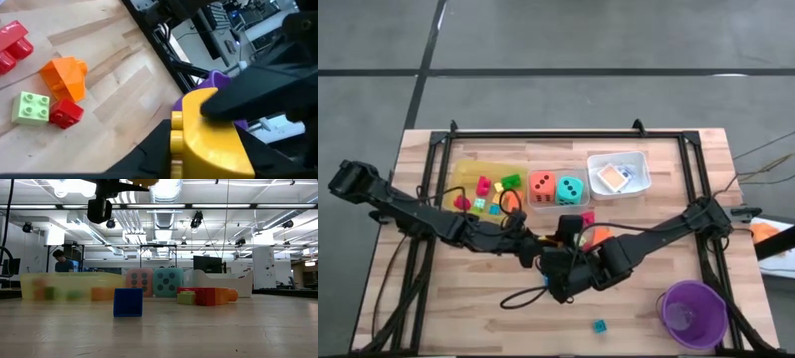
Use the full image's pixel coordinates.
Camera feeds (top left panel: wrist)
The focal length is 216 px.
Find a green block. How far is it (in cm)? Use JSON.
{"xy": [35, 108], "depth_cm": 24.5}
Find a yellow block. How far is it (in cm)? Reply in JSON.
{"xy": [209, 142], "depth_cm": 7.0}
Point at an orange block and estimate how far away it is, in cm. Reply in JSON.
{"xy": [68, 78], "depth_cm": 28.5}
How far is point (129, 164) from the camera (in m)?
0.062
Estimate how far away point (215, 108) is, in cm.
7.7
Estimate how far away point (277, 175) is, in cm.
5.1
